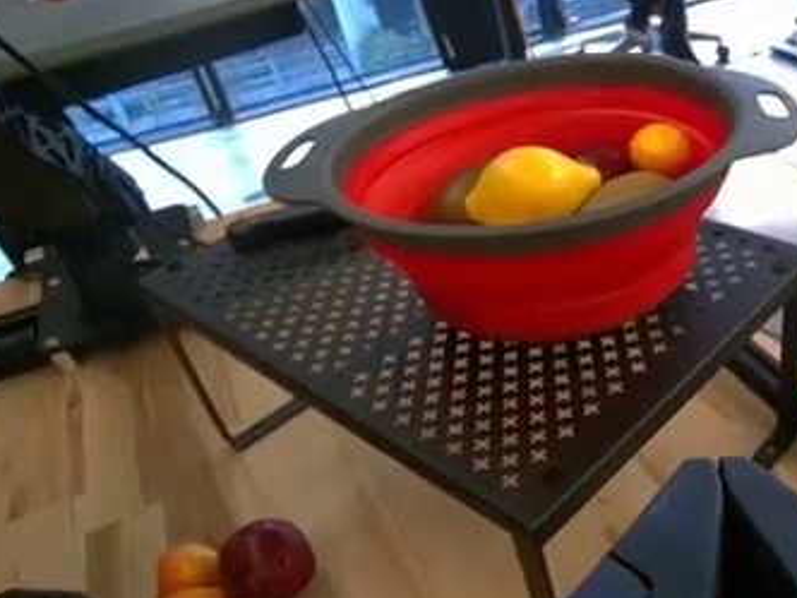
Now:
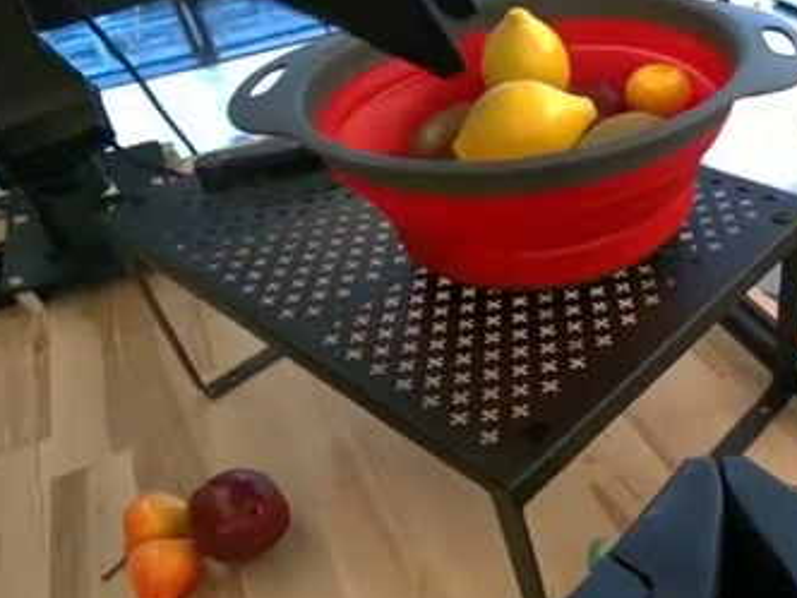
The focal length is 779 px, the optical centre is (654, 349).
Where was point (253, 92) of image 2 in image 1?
[284, 165]
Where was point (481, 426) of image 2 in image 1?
[501, 471]
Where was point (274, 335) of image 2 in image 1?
[305, 388]
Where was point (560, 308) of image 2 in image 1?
[573, 358]
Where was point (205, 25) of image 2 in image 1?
[221, 86]
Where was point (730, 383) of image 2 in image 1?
[737, 424]
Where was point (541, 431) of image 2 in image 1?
[557, 475]
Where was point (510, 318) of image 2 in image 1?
[526, 368]
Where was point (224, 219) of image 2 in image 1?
[254, 280]
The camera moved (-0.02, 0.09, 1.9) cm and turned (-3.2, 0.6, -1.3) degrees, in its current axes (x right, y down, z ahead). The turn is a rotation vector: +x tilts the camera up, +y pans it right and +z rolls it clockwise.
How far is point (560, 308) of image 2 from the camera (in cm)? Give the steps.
Match in image 1: (573, 358)
Lens distortion: small
Corrected for the turn = (573, 358) rotated by (3.2, -0.6, 1.3) degrees = (565, 313)
Disparity in x = 565 - 560 = 5 px, too small to triangulate
Depth: about 33.4 cm
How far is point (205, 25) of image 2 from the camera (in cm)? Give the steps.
Match in image 1: (221, 86)
Lens distortion: small
Corrected for the turn = (221, 86) rotated by (3.2, -0.6, 1.3) degrees = (208, 25)
Disparity in x = 208 - 205 = 3 px, too small to triangulate
Depth: about 325.9 cm
